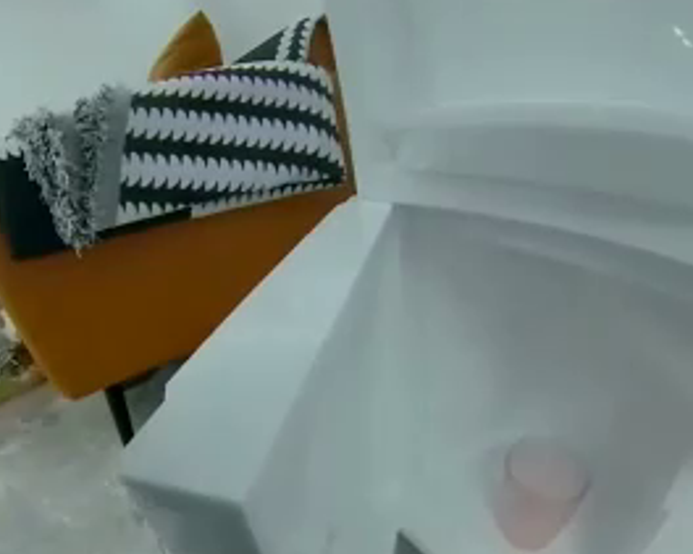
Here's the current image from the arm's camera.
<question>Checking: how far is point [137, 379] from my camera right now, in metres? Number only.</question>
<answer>0.595</answer>
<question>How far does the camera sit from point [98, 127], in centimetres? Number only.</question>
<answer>46.1</answer>
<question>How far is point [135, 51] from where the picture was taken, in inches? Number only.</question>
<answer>68.0</answer>
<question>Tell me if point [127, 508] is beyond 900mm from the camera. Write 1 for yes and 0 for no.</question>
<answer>0</answer>
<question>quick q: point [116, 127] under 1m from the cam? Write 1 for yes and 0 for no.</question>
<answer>1</answer>
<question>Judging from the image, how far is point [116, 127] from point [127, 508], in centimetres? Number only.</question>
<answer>56.5</answer>
